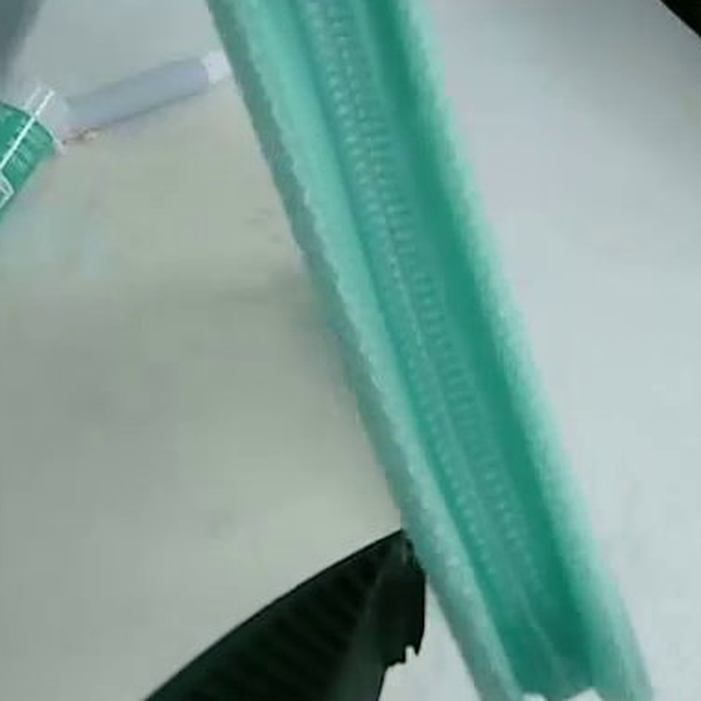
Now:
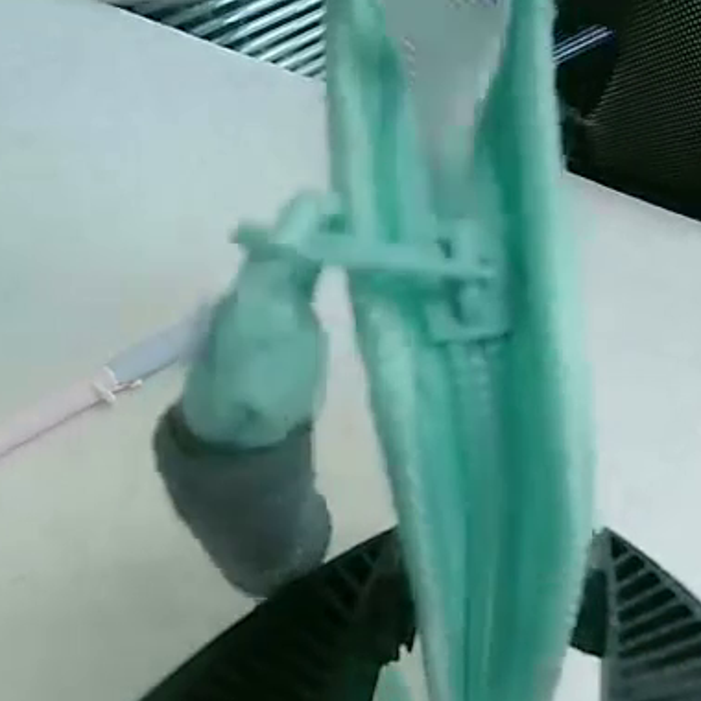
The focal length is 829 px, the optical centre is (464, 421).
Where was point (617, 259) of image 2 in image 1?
[647, 113]
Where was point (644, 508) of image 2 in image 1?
[583, 406]
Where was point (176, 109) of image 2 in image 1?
out of view
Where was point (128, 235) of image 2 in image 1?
out of view
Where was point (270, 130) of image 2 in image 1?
out of view
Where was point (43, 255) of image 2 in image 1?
out of view
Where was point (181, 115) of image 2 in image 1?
out of view
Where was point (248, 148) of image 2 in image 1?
out of view
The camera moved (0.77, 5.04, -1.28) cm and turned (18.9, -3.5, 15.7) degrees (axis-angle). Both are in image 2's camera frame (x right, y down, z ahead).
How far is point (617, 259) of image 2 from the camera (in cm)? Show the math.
In image 1: (647, 113)
Lens distortion: small
With the camera's turn undone = (647, 113) rotated by (-18.9, 3.5, -15.7) degrees = (636, 353)
Disparity in y = 353 - 259 = 94 px
Pixels from centre = 353 - 421 = -68 px
Depth = (focal length * move down - pixels from centre * move ahead) / disparity = (829 * 5.04 - (-68) * (-1.28)) / 94 = (4178.16 - 87.04) / 94 = 4091.12 / 94 = 43.5 cm
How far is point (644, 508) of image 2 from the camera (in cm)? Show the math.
In image 1: (583, 406)
Lens distortion: small
With the camera's turn undone = (583, 406) rotated by (-18.9, 3.5, -15.7) degrees = (671, 644)
Disparity in y = 644 - 508 = 136 px
Pixels from centre = 644 - 421 = 223 px
Depth = (focal length * move down - pixels from centre * move ahead) / disparity = (829 * 5.04 - 223 * (-1.28)) / 136 = (4178.16 - (-285.44)) / 136 = 4463.6 / 136 = 32.8 cm
